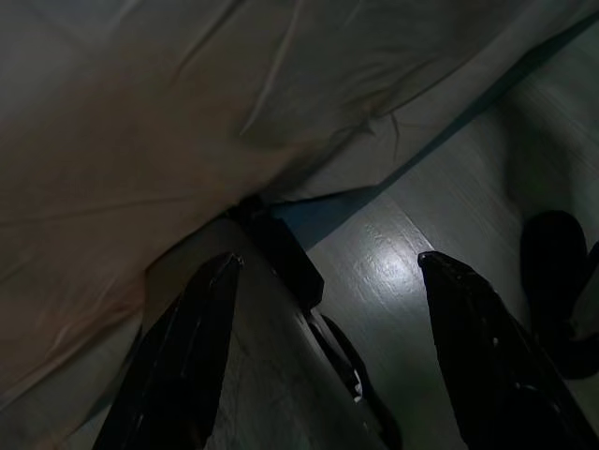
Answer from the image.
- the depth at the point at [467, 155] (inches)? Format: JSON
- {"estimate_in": 21.9}
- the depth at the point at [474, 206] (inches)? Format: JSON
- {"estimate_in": 21.5}
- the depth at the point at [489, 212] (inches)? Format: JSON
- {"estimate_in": 21.4}
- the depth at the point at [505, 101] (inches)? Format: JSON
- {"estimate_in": 21.9}
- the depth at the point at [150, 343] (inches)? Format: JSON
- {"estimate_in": 3.0}
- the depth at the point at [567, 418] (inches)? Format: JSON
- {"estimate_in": 2.4}
